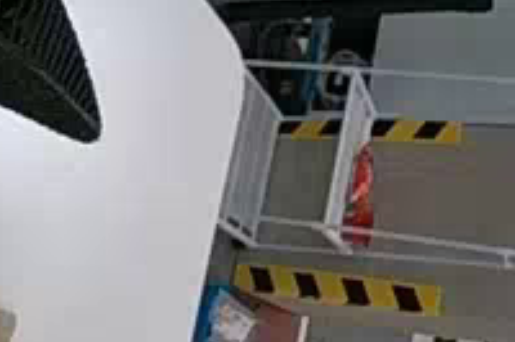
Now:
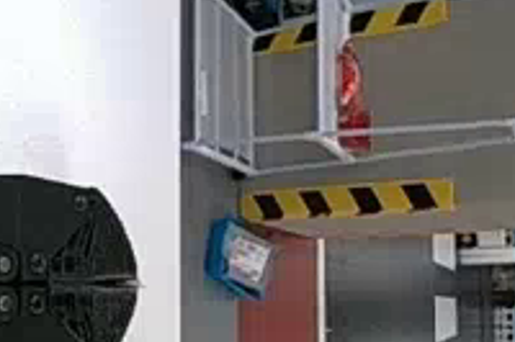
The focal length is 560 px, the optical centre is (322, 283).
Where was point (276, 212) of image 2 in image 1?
[268, 286]
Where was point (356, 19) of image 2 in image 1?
[378, 125]
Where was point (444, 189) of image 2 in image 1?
[431, 296]
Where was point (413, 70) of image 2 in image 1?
[421, 181]
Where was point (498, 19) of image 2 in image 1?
[506, 152]
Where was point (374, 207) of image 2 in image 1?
[362, 299]
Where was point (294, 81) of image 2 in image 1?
[310, 168]
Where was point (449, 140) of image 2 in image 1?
[444, 252]
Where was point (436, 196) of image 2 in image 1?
[422, 301]
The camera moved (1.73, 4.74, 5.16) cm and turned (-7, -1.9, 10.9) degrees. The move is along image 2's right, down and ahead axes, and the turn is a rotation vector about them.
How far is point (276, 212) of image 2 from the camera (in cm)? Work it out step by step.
Same point in image 1: (268, 286)
Lens distortion: small
Without the rotation = (268, 286) rotated by (7, 1.9, -10.9) degrees = (281, 226)
Disparity in y = 226 − 212 = 14 px
Pixels from centre = 226 − 283 = -57 px
Depth = (focal length × move down − pixels from centre × move ahead) ÷ disparity = (560 × 4.74 − (-57) × 5.16) ÷ 14 = (2654.4 − (-294.12)) ÷ 14 = 2948.52 ÷ 14 = 210.6 cm
